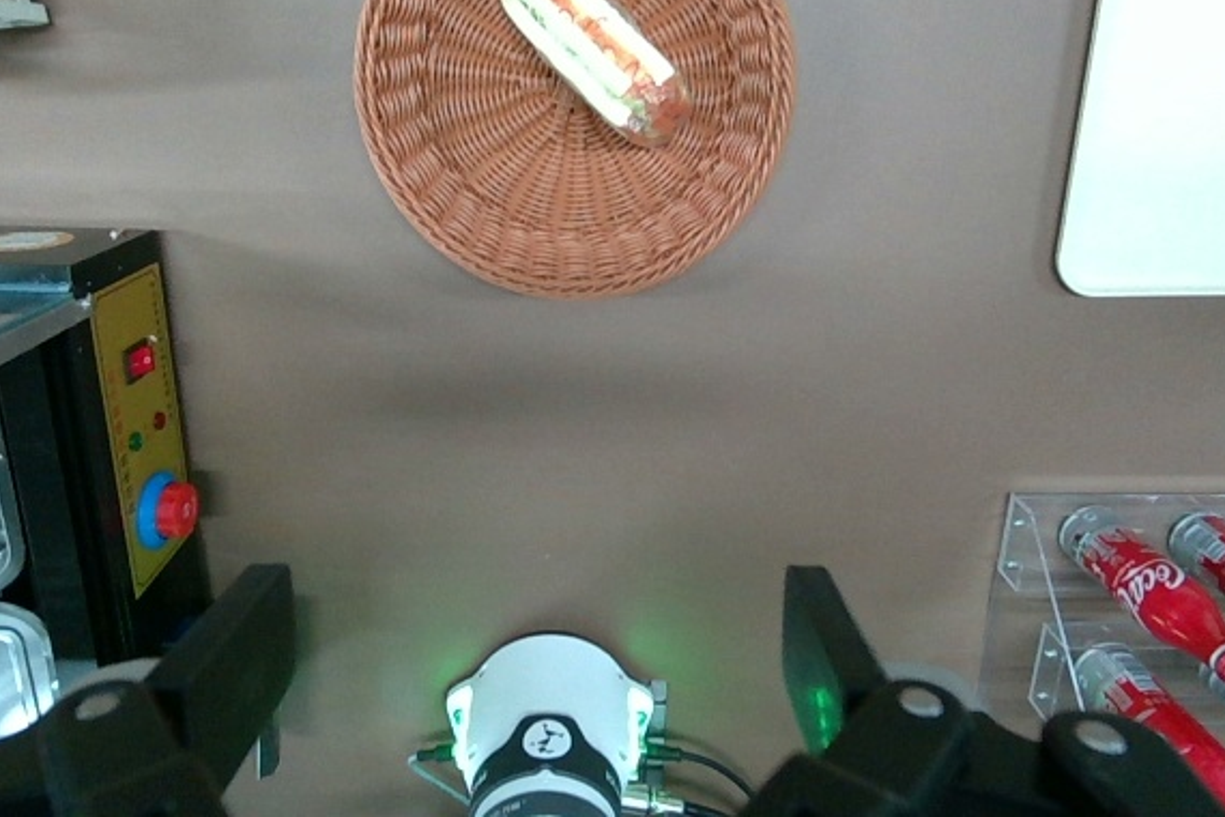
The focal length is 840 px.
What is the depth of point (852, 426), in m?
0.697
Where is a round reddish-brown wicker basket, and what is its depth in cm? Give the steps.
Pixel: (495, 160)
Endpoints: (355, 69), (794, 69)
Span in pixels = 794 − 355 = 439 px
Actual span ≈ 29.1 cm
Depth = focal length × actual span / span in pixels = 840 × 29.1 / 439 = 55.7 cm
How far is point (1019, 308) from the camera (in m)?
0.670
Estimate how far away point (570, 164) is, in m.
0.613
